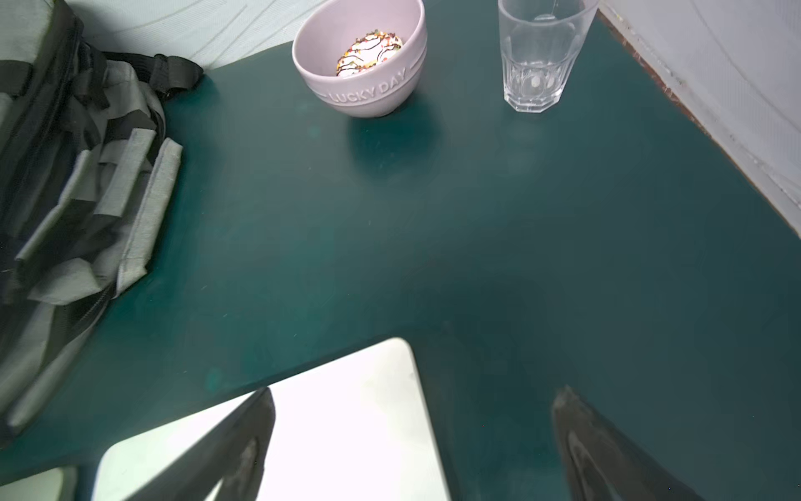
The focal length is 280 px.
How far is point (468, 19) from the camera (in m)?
0.325
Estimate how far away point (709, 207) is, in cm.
19.9
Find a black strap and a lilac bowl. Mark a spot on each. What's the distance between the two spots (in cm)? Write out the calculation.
Black strap: pixel (171, 74), depth ≈ 36.5 cm
Lilac bowl: pixel (365, 94), depth ≈ 23.0 cm
Difference across the image ≈ 28.8 cm
Depth difference = 36.5 - 23.0 = 13.5 cm
Straight-line distance = √(difference across the image² + depth difference²) = √(28.8² + 13.5²) = 31.8 cm
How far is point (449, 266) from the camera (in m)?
0.210
